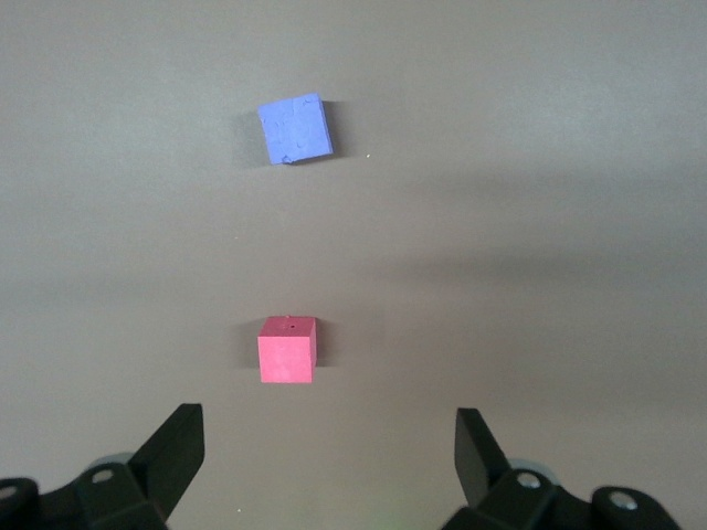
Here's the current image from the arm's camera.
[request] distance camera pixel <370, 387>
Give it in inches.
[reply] 22.4in
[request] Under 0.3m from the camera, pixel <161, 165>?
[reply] nope
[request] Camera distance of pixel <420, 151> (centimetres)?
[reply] 48.9cm
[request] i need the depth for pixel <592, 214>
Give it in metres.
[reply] 0.507m
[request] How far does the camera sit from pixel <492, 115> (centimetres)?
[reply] 47.8cm
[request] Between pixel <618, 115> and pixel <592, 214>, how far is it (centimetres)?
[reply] 11.3cm
